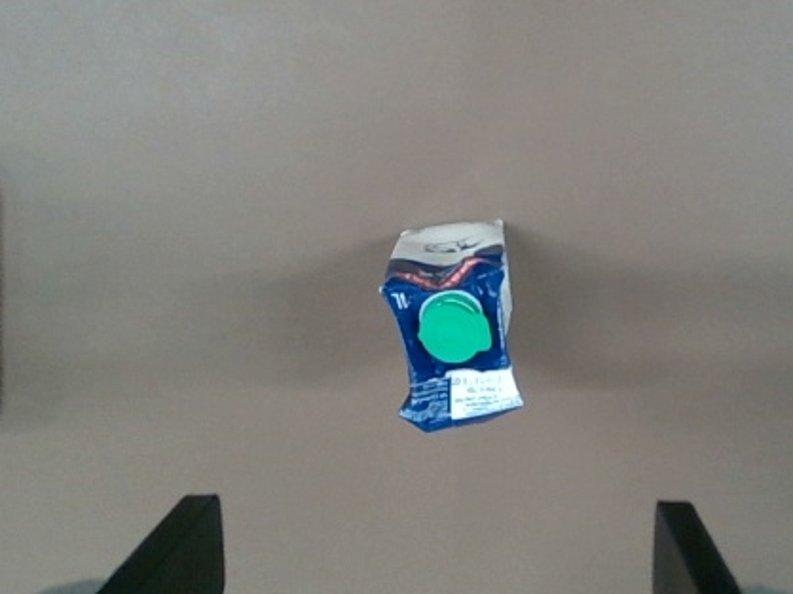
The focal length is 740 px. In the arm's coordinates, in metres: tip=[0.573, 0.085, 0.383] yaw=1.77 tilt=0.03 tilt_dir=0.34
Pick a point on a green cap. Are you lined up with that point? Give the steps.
Green cap: pixel (454, 329)
Spot straight below the gripper: (465, 322)
Error right in the image ~ -0.006 m
Error up in the image ~ -0.004 m
Image right, in the arm's axes = (cos(yaw), sin(yaw)) = (cos(1.77), sin(1.77)) = (-0.198, 0.980)
Image up, in the arm's axes = (-sin(yaw), cos(yaw)) = (-0.980, -0.198)
Move = error right * image right + error up * image up = -0.006 * (-0.198, 0.980) + (-0.004) * (-0.980, -0.198) = (0.005, -0.005) m
New position = tip + move = (0.573, 0.085) + (0.005, -0.005) = (0.578, 0.080) m
Distance to move = sqrt(0.005**2 + (-0.005)**2) = 0.007 m
Lined up (within 0.02 m)? 0.007 < 0.02, so yes
